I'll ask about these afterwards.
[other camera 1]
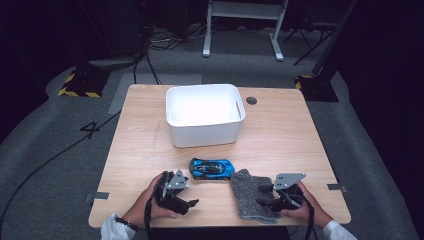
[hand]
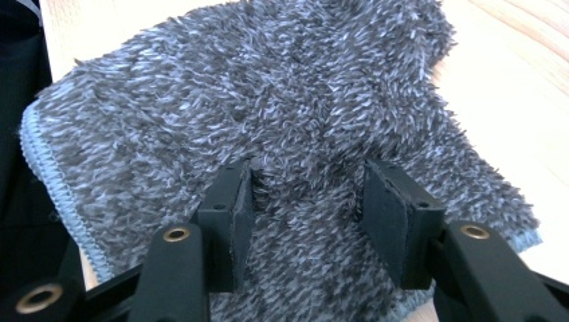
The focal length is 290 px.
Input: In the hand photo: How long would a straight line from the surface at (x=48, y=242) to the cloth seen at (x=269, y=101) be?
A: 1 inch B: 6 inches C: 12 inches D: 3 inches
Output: B
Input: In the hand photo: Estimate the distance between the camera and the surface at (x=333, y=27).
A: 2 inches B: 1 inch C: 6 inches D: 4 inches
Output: C
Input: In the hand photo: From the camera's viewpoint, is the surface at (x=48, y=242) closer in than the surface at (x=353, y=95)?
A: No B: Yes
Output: A
